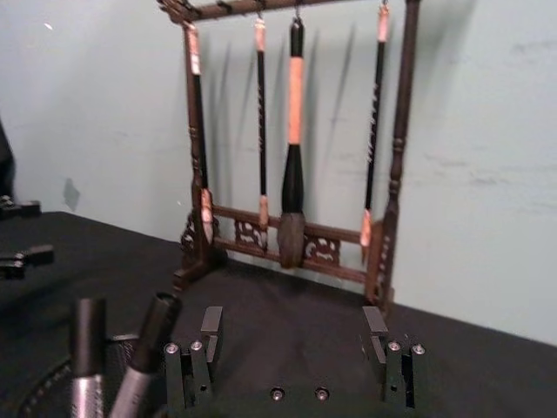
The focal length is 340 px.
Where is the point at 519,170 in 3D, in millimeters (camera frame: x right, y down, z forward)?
(226, -36, 316)

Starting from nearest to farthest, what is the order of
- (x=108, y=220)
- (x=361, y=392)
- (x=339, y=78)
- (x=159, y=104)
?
(x=361, y=392) → (x=339, y=78) → (x=159, y=104) → (x=108, y=220)

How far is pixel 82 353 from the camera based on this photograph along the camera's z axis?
0.658ft

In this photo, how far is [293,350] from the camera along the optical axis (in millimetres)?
342

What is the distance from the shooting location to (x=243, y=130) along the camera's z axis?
1.522 ft

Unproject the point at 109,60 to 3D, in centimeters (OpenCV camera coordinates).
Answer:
(-27.6, -24.6, 56.1)

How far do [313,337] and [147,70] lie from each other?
0.45m

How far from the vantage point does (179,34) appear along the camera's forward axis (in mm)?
475

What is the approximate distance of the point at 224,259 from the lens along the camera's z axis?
517mm

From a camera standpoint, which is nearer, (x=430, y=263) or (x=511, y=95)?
(x=511, y=95)

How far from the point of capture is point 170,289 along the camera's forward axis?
17.90 inches

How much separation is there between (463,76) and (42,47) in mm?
720

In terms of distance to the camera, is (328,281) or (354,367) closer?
(354,367)

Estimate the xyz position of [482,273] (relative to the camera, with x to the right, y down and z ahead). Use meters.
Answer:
(0.217, 0.068, 0.358)

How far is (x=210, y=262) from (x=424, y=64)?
357mm

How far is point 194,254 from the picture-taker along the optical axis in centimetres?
46.3

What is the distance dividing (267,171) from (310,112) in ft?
0.33

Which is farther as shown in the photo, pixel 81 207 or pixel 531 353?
pixel 81 207

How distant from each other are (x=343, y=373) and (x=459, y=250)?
0.18m

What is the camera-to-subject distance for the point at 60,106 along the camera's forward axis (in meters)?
0.67

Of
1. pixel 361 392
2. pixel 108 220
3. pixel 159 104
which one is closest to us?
pixel 361 392

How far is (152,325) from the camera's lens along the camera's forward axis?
20.8 centimetres

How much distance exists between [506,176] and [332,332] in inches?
9.16
